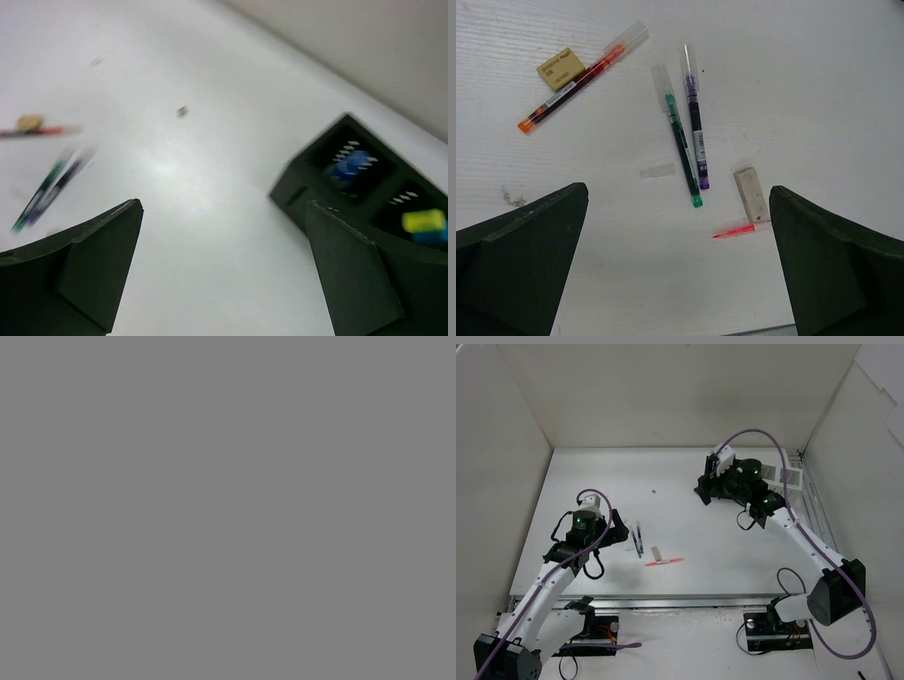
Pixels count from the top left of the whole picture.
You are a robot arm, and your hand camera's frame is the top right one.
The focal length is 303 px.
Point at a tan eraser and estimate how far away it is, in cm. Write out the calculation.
Pixel: (560, 68)
Edge pixels: (545, 81), (576, 56)
Size in pixels = sqrt((576 - 545)**2 + (81 - 56)**2) = 40 px
Real size ~ 3.3 cm
Depth = focal length * real size / size in pixels = 303 * 3.3 / 40 = 25.0 cm
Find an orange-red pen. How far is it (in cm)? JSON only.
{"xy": [583, 81], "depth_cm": 26.0}
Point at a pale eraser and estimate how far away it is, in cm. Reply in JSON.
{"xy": [752, 194], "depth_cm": 30.8}
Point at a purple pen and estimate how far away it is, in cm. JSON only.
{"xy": [696, 124], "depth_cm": 29.0}
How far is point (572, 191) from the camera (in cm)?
13.3
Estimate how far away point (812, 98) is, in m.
0.346
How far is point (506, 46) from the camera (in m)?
0.243
